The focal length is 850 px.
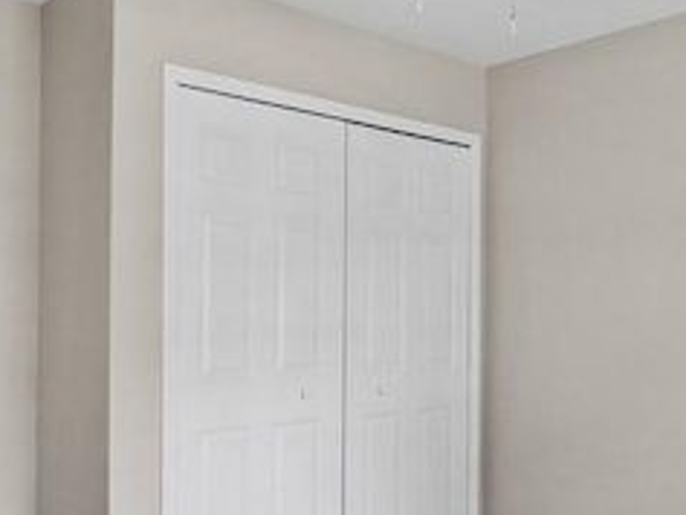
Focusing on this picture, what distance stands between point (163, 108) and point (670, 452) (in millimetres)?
2315

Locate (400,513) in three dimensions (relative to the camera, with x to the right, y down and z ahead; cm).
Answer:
(27, 115, 371)

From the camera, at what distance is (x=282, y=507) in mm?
3312

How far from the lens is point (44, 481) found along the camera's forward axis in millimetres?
3333

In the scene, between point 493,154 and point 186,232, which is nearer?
point 186,232

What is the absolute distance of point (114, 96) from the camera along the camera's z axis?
117 inches

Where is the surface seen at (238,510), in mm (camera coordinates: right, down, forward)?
(-382, 962, 3190)

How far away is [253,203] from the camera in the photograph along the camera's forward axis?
3293mm

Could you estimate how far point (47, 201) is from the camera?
3415mm

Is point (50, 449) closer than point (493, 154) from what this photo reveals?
Yes

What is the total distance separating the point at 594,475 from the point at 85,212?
2294 millimetres

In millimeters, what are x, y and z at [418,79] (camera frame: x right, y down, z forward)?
(355, -789, 3883)

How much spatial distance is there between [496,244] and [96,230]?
1892 mm

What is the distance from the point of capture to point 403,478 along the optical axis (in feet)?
12.3

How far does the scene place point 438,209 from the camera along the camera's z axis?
12.9 feet

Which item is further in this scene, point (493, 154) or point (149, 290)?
point (493, 154)

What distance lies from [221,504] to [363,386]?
805 mm

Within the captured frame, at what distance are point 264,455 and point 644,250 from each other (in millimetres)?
1732

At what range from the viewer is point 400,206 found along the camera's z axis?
378 centimetres

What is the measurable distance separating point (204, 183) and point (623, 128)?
1.73m

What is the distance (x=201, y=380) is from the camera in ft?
10.2
